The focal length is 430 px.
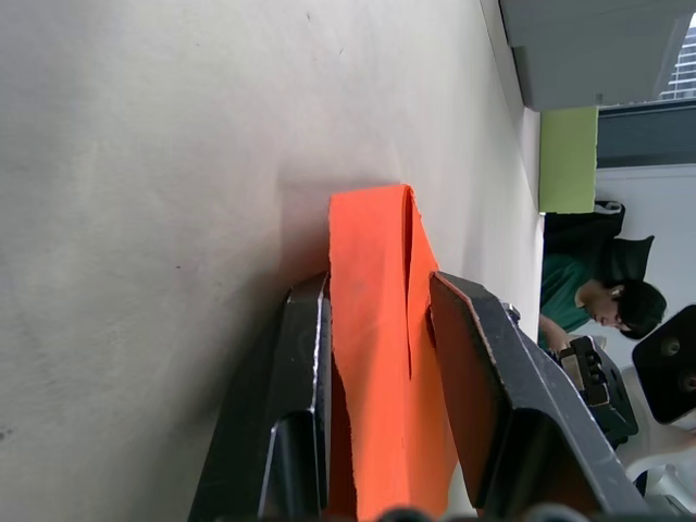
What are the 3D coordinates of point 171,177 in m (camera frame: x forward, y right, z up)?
(0.066, -0.028, 0.013)

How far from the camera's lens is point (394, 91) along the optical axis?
14.1cm

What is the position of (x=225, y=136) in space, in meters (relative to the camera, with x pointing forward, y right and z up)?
(0.076, -0.022, 0.022)

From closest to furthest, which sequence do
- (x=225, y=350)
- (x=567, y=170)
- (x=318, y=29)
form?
(x=225, y=350), (x=318, y=29), (x=567, y=170)

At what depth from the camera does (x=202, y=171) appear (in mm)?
72

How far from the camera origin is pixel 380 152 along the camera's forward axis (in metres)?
0.13

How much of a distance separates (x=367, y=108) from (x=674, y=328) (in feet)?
0.56

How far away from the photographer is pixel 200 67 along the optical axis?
70mm

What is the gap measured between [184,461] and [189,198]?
4.3 cm

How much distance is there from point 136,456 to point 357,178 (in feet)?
0.27

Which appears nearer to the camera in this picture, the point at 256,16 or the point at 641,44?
the point at 256,16

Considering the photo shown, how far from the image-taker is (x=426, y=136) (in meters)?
0.17

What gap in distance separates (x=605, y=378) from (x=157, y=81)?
20.8 cm

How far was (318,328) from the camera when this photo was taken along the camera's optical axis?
0.07 metres

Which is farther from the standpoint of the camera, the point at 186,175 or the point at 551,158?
the point at 551,158

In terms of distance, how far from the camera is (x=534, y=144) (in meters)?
0.52

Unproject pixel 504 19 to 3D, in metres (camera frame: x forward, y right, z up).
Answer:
(0.313, 0.116, 0.178)

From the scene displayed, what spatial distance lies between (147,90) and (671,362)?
0.722 feet

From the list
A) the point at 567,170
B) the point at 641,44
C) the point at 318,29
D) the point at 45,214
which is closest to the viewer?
the point at 45,214

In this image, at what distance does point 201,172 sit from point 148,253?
1.7cm

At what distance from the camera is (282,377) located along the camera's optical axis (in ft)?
0.21

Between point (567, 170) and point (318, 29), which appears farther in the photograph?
point (567, 170)

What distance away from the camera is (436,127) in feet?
0.60
